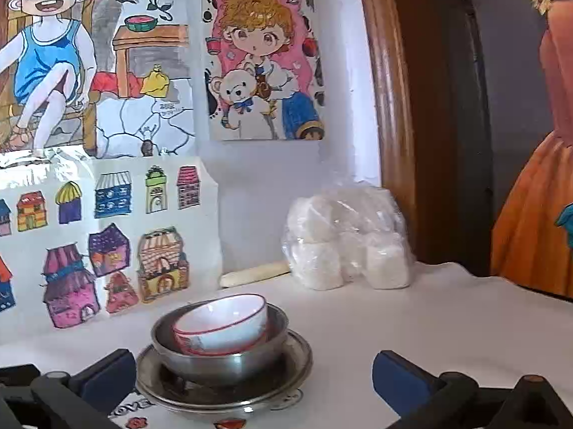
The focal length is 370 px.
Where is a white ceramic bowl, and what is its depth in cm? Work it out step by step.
Location: (225, 325)
Edge pixels: (174, 334), (267, 319)
Size in pixels = sqrt((267 - 174)^2 + (334 - 319)^2) = 94 px
Real size: about 8.3 cm
Distance from the camera = focal length * real size / size in pixels = 370 * 8.3 / 94 = 32.7 cm
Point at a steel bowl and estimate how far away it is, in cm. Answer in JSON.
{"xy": [234, 368], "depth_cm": 29.5}
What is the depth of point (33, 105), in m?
0.387
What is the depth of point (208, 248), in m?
0.581
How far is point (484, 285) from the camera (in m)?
0.504
